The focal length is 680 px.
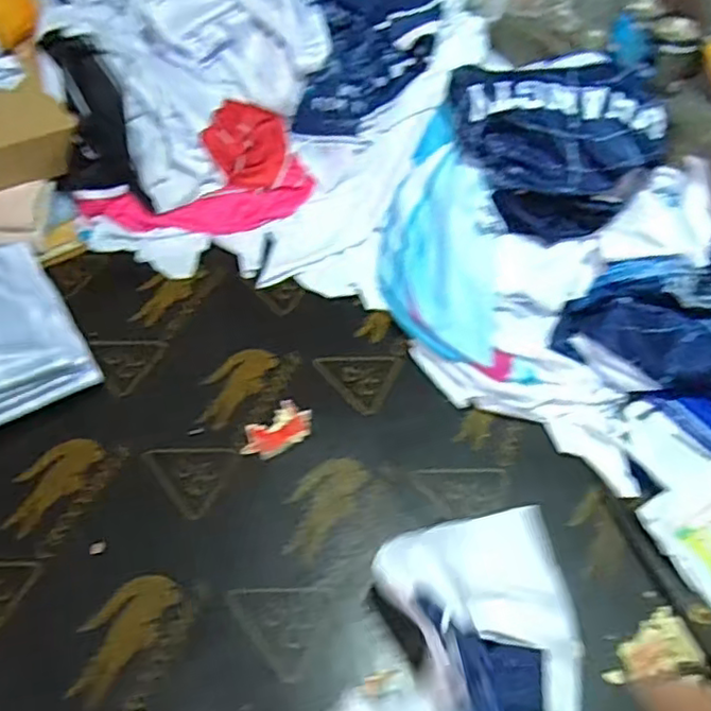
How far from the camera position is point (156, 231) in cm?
84.8

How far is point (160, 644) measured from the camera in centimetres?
55.1

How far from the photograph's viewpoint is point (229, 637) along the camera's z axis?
0.557 meters

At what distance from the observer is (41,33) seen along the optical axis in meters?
0.795

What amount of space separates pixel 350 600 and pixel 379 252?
1.327ft

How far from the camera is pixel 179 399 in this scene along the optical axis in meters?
0.705

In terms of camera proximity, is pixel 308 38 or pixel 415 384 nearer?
pixel 415 384

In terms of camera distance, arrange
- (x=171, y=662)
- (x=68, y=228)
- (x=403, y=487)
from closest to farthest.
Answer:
(x=171, y=662) → (x=403, y=487) → (x=68, y=228)

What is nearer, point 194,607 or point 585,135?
point 194,607

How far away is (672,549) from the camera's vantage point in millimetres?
583

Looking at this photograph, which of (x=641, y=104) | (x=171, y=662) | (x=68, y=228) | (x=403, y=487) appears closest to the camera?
(x=171, y=662)

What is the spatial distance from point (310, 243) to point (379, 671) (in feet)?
1.616

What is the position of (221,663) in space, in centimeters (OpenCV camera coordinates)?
(-10.7, 24.6, 54.4)

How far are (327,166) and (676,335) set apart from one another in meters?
0.456

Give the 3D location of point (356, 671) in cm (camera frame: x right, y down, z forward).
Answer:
(0.0, 24.8, 53.5)

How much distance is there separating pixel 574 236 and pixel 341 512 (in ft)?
1.238

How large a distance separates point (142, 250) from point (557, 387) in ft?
1.680

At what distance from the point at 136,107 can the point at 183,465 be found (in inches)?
18.17

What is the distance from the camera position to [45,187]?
82.0 centimetres

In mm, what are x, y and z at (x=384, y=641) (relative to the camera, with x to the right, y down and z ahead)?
(23, 230, 547)

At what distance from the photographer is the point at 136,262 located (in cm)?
82.2

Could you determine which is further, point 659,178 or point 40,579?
point 659,178

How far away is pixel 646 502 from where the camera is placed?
1.984 feet
